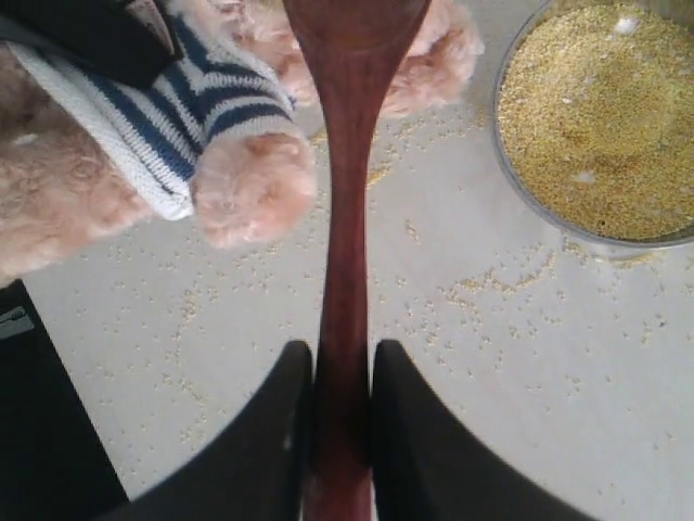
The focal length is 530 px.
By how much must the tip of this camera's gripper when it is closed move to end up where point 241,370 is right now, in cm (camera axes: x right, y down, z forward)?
(-6.8, 5.6, 23.4)

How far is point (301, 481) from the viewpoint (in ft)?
0.30

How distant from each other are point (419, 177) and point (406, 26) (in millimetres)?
219

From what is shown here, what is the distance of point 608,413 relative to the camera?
31.3 cm

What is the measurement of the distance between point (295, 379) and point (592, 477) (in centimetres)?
28.8

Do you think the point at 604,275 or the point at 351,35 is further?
the point at 604,275

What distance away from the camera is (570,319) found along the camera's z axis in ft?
1.05

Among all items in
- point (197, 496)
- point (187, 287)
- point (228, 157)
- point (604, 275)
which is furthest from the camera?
point (187, 287)

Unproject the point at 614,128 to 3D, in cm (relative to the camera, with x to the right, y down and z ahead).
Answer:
(14.3, -5.8, 28.5)

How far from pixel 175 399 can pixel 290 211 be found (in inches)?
9.07

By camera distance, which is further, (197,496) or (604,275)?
(604,275)

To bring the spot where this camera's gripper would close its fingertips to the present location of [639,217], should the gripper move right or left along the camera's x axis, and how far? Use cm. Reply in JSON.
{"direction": "right", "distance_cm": 14.9}

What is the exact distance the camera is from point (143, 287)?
1.212 ft

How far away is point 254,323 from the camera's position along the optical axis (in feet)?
1.16

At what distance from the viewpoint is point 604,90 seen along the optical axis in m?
0.29

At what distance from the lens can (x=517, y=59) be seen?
0.917 feet

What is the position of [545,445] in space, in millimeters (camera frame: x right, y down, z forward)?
(119, 123, 318)

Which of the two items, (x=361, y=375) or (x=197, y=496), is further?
(x=361, y=375)

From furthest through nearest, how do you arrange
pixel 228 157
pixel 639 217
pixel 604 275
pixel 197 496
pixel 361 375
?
pixel 604 275, pixel 639 217, pixel 228 157, pixel 361 375, pixel 197 496

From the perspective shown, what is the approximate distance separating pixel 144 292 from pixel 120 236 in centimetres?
4.3

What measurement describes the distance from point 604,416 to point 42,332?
374 mm

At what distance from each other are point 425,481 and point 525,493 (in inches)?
0.47

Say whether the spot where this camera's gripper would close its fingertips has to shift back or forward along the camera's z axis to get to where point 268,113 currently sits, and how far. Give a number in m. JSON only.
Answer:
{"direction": "forward", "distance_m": 0.069}

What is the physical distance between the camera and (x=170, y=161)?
194mm

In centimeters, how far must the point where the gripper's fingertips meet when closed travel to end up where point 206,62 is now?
13.6

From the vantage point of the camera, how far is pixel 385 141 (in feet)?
1.13

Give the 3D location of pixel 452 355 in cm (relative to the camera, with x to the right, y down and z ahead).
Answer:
(6.7, 7.3, 33.0)
